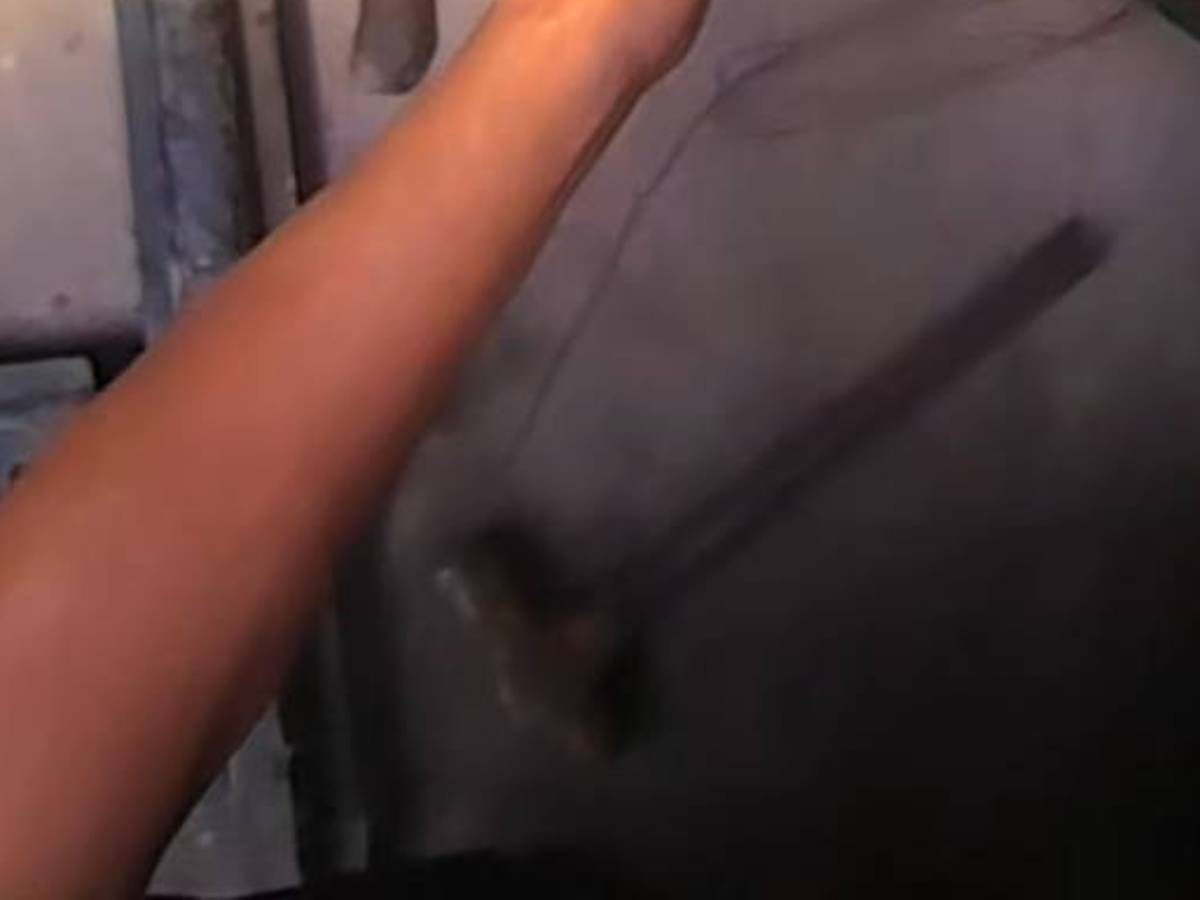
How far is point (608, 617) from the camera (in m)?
0.742
